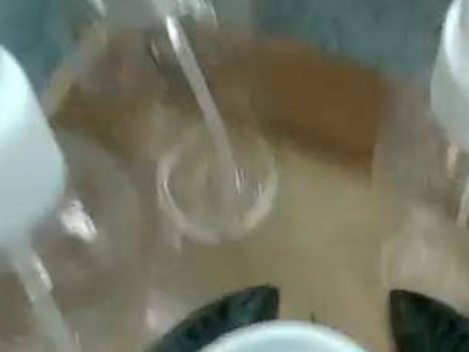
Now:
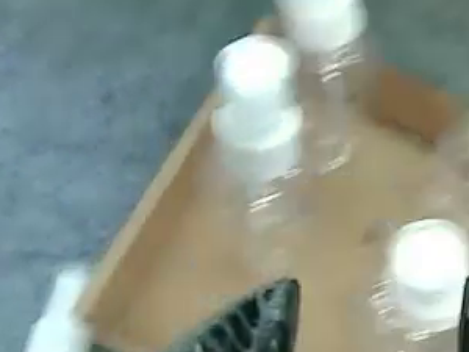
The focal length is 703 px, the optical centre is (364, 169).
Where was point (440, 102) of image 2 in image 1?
[385, 96]
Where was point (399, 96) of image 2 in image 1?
[323, 97]
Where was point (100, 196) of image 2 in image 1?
out of view
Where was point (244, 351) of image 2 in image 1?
on the gripper
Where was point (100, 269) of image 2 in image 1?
out of view
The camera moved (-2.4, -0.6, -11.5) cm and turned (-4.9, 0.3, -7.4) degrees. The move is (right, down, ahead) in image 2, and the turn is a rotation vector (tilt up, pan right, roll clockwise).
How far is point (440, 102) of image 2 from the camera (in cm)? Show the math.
In image 1: (385, 96)
Lens distortion: small
Corrected for the turn = (385, 96) rotated by (4.9, -0.3, 7.4) degrees = (395, 38)
Disparity in y = 38 - 102 = -64 px
Pixels from centre = 38 - 169 = -131 px
Depth = (focal length * move down - pixels from centre * move ahead) / disparity = (703 * (-0.6) - (-131) * (-11.5)) / (-64) = (-421.8 - 1506.5) / (-64) = -1928.3 / (-64) = 30.1 cm
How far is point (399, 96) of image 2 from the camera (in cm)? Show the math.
In image 1: (323, 97)
Lens distortion: small
Corrected for the turn = (323, 97) rotated by (4.9, -0.3, 7.4) degrees = (332, 31)
Disparity in x = 332 - 399 = -67 px
Pixels from centre = 332 - 364 = -32 px
Depth = (focal length * move right - pixels from centre * move ahead) / disparity = (703 * (-2.4) - (-32) * (-11.5)) / (-67) = (-1687.2 - 368) / (-67) = -2055.2 / (-67) = 30.7 cm
